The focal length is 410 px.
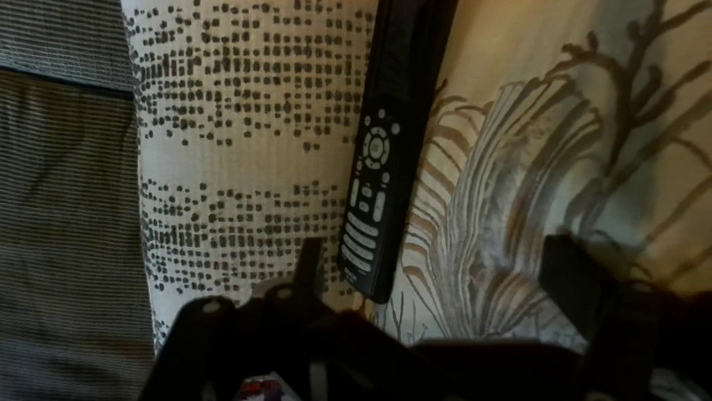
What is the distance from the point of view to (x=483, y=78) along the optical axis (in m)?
0.218

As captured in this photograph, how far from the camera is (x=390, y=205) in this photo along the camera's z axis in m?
0.255

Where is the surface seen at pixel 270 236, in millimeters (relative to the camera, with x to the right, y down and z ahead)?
(-63, 23, 290)

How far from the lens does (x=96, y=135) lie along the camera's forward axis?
1.486ft

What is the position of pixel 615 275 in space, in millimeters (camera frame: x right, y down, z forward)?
(77, 22, 122)

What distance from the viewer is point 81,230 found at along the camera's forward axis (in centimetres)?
47.6

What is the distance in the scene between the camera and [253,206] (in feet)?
0.934

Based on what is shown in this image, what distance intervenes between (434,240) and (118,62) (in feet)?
1.231

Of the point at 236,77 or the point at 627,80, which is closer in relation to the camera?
the point at 627,80

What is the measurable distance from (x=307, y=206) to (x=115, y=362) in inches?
16.11

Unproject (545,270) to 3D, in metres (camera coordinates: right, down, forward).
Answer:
(0.064, 0.023, 0.139)

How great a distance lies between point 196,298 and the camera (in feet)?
1.022

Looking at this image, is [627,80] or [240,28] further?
[240,28]

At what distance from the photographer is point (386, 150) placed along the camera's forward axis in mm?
254

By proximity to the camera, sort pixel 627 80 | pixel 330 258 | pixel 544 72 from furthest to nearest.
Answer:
pixel 330 258 > pixel 544 72 > pixel 627 80

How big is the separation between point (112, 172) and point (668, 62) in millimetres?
506

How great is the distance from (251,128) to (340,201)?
78 mm

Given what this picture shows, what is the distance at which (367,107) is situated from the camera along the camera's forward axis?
0.871 ft

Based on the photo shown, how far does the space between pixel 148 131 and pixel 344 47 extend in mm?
155

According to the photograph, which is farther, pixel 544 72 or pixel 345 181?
pixel 345 181

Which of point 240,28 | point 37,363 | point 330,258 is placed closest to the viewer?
point 240,28

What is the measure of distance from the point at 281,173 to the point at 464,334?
0.529 feet

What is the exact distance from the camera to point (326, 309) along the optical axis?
0.106m
